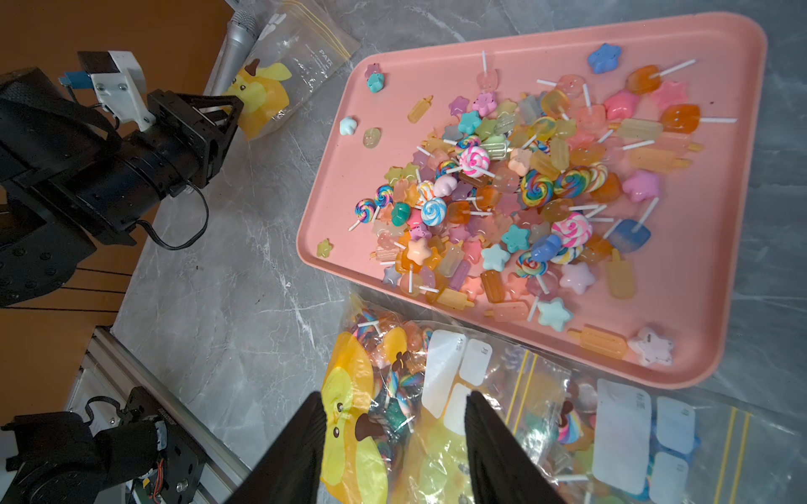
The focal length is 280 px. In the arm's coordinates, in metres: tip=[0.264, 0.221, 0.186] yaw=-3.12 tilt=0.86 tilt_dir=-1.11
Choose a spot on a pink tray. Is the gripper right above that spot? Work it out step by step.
Pink tray: at (700, 305)
Going straight down, the gripper lands at: (469, 372)
Offset right in the picture: about 0.146 m
Offset up in the picture: about 0.042 m
Picture right, in the arm's axes = (cos(yaw), sin(yaw)) = (cos(-3.12), sin(-3.12)) = (-1.000, -0.022)
Picture up, in the arm's axes = (-sin(yaw), cos(yaw)) = (0.022, -1.000)
Move = offset right * picture right + offset up * picture up = 0.146 * (-1.000, -0.022) + 0.042 * (0.022, -1.000) = (-0.145, -0.045) m
New position = tip + move = (0.264, 0.221) + (-0.145, -0.045) = (0.119, 0.176) m
Distance to move = sqrt((-0.145)^2 + (-0.045)^2) = 0.152 m
Lined up (within 0.02 m)? 0.152 >= 0.02, so no
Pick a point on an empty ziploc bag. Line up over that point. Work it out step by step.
Empty ziploc bag: at (271, 88)
Going straight down, the gripper lands at: (469, 372)
Offset right in the picture: about -0.246 m
Offset up in the picture: about 0.324 m
Picture right, in the arm's axes = (cos(yaw), sin(yaw)) = (cos(-3.12), sin(-3.12)) = (-1.000, -0.022)
Picture up, in the arm's axes = (-sin(yaw), cos(yaw)) = (0.022, -1.000)
Move = offset right * picture right + offset up * picture up = -0.246 * (-1.000, -0.022) + 0.324 * (0.022, -1.000) = (0.253, -0.319) m
New position = tip + move = (0.264, 0.221) + (0.253, -0.319) = (0.517, -0.098) m
Distance to move = sqrt(0.253^2 + (-0.319)^2) = 0.407 m
Already lined up (within 0.02 m)? 0.407 >= 0.02, so no
